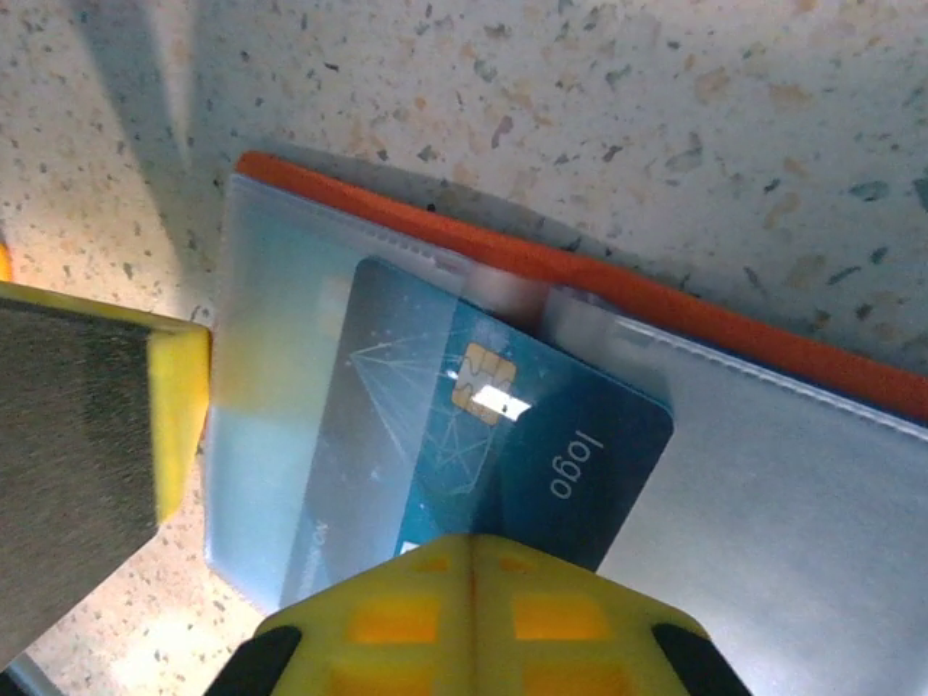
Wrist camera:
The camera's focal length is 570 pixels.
- gripper tip distance to the open card holder at (769, 493) (cm): 4.6
